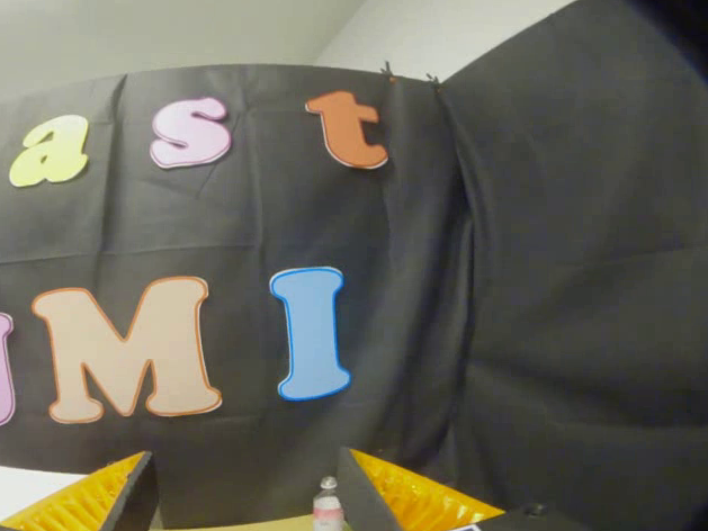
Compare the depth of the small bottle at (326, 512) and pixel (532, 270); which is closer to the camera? small bottle at (326, 512)
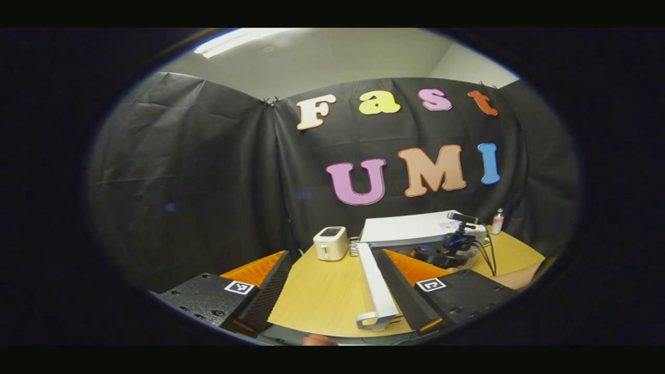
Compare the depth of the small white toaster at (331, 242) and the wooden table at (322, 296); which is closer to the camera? wooden table
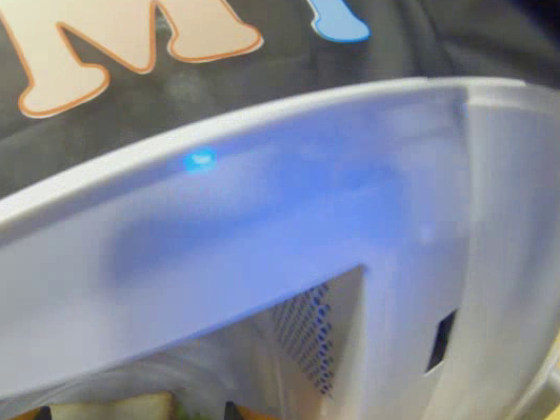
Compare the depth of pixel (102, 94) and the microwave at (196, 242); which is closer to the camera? microwave at (196, 242)
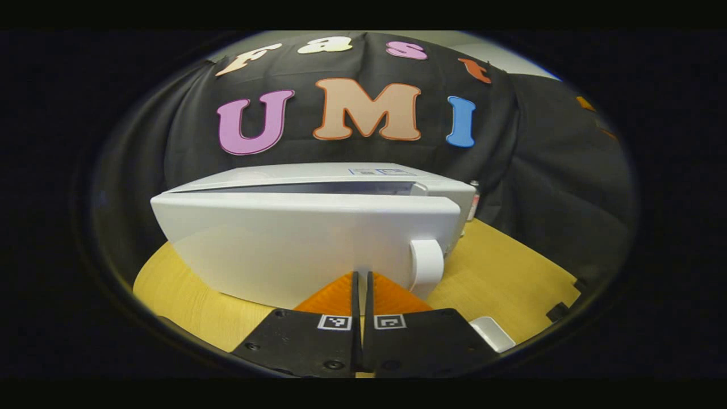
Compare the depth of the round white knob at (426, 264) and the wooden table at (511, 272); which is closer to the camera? round white knob
